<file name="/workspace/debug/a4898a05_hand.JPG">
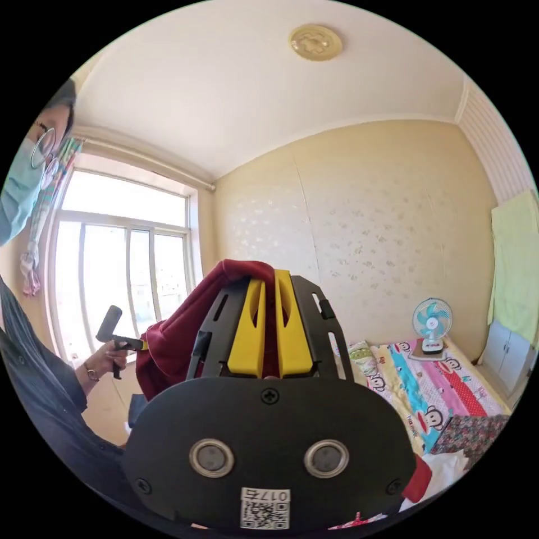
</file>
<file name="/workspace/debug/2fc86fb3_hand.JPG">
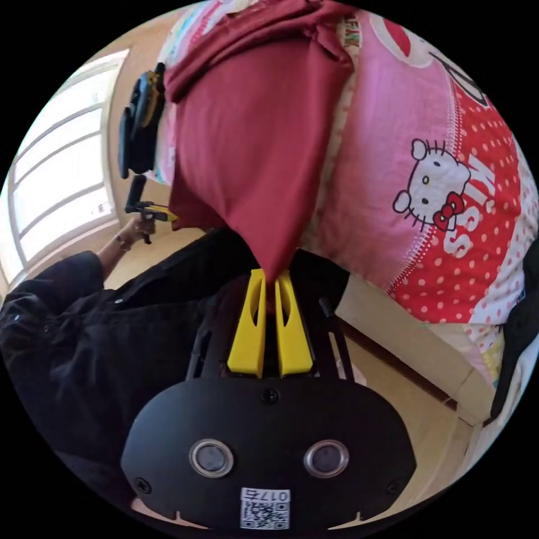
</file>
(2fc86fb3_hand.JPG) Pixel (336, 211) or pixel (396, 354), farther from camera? Pixel (396, 354).
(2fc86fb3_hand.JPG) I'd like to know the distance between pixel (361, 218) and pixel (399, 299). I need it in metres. Approximately 0.12 meters.
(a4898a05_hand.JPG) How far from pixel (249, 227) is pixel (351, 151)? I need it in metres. Approximately 1.67 meters.
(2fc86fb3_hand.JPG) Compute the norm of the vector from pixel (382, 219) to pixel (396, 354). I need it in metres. Approximately 1.25 meters.
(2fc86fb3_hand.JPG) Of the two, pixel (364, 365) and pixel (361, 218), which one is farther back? Pixel (364, 365).
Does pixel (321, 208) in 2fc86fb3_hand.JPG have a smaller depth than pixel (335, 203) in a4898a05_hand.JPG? Yes.
